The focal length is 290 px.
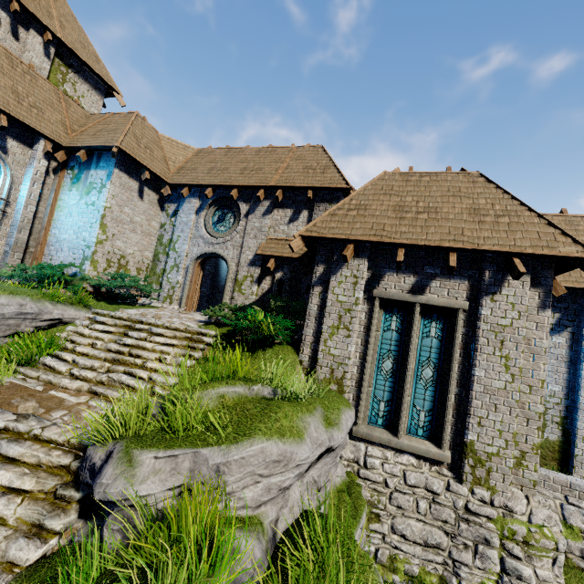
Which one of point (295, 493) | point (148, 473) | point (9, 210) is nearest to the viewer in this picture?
point (148, 473)

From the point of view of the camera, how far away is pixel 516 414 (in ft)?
22.0

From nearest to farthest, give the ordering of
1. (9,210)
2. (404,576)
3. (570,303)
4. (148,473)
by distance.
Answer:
1. (148,473)
2. (404,576)
3. (570,303)
4. (9,210)

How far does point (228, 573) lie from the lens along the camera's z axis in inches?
114

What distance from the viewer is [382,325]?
8.16m

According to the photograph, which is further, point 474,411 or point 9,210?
point 9,210

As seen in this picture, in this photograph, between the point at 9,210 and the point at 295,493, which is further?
the point at 9,210

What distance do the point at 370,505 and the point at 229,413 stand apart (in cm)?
499

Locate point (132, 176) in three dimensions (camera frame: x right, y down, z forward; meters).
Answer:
(-7.00, -5.07, 12.84)

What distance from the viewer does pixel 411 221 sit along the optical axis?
27.1ft

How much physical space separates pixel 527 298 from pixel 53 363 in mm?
11828

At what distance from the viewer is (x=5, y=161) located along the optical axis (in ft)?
35.9

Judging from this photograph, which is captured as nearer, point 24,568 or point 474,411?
point 24,568

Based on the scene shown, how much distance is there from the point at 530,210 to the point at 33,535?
12.0 meters

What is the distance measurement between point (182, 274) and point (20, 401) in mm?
8139

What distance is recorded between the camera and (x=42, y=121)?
11.9 m

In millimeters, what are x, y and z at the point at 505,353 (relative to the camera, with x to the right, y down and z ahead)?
(5078, 1462, 6930)

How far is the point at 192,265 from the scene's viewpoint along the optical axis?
13570 millimetres

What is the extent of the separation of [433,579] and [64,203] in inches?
688

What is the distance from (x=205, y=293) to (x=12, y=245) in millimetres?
9744

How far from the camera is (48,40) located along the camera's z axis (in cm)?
1370

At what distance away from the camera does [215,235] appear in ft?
44.5

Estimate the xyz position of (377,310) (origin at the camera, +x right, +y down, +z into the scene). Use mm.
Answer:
(2351, 516, 8047)
